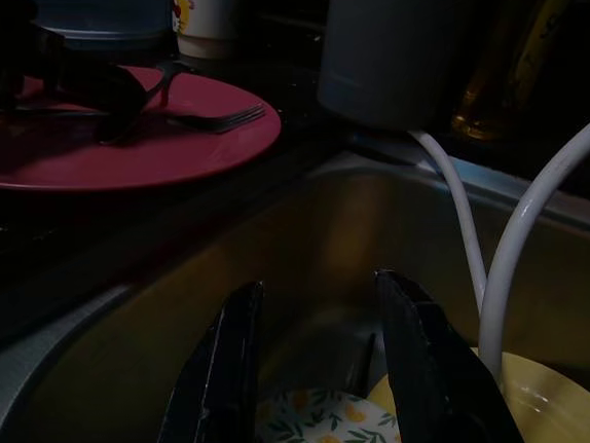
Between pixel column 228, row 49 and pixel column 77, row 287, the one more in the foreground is pixel column 77, row 287.
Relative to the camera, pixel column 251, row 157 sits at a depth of 204 millimetres.
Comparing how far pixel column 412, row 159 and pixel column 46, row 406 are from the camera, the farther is pixel column 412, row 159.
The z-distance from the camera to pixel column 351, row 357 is 377 millimetres.
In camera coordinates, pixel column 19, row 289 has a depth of 157 millimetres.
